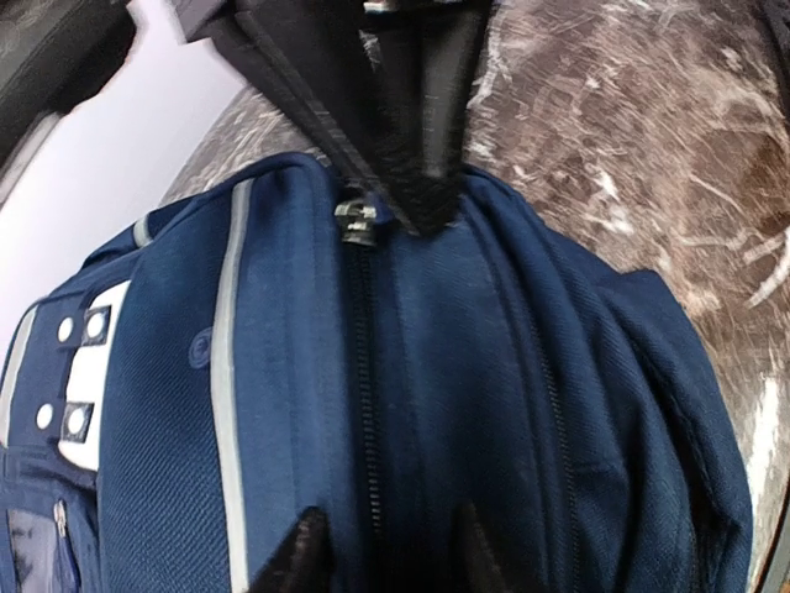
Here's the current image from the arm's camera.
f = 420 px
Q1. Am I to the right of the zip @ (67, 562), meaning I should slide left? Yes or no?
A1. Yes.

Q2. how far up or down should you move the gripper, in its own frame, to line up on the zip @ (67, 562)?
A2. Down 9.8 centimetres.

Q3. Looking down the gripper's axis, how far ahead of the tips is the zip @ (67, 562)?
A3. 1.4 centimetres.

